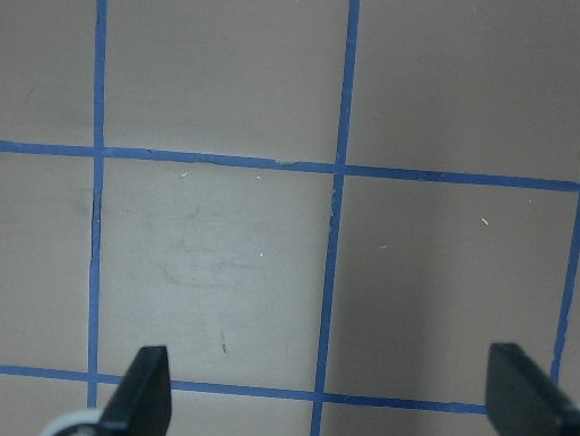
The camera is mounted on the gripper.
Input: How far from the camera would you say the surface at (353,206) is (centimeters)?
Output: around 52.4 centimeters
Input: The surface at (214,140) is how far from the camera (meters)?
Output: around 0.519 meters
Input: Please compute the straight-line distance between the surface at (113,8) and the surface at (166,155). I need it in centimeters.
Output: around 14.6 centimeters
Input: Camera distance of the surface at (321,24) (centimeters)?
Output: around 50.2 centimeters
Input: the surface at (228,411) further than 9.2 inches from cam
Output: yep
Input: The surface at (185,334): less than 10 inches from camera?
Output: nope
